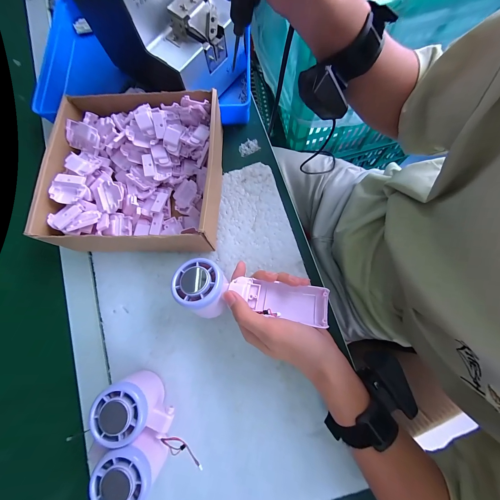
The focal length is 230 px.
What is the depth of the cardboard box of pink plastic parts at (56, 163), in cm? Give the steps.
Edges: (38, 172), (221, 172)
Actual size ~ 24.1 cm
Size in the image = 221 - 38 = 183 px
Depth = focal length * actual size / size in the image = 230 * 24.1 / 183 = 30.3 cm
